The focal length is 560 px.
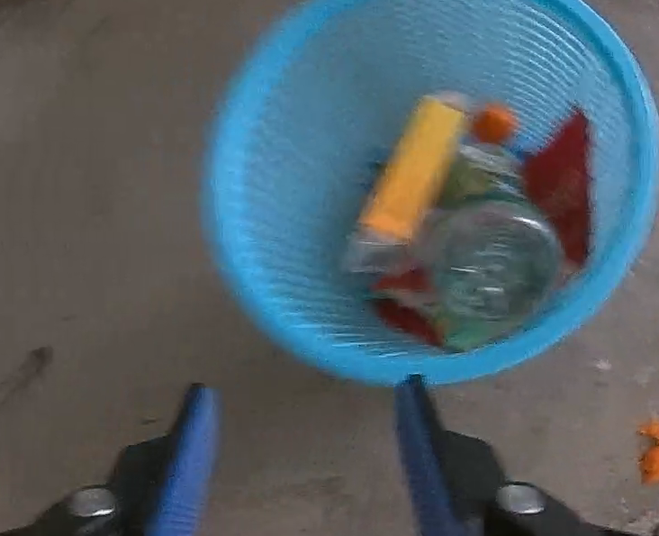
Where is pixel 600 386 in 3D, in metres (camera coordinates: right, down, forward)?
(0.214, 0.093, 0.394)

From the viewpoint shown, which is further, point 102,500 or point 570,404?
point 570,404

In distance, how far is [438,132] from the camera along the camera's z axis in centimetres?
36.4

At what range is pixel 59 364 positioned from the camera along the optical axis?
0.630 m

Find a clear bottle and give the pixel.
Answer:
(498,252)

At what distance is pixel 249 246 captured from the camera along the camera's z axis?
30.8 centimetres

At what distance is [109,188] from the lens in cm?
66.4

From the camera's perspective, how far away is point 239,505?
494mm

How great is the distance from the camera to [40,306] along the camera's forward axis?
672mm

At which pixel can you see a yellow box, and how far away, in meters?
[415, 160], 0.362 meters

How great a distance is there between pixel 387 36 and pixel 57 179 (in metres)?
0.567

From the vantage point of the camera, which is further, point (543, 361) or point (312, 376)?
point (312, 376)

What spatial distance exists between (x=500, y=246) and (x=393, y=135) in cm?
17.9

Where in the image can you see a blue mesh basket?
[272, 100]

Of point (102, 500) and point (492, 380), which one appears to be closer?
point (102, 500)

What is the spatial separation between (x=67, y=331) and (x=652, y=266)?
2.105ft

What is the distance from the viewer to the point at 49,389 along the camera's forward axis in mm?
627

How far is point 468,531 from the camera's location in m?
0.066

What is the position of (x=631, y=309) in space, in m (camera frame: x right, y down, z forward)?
(0.242, 0.033, 0.397)

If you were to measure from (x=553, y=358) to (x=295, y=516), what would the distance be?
10.43 inches
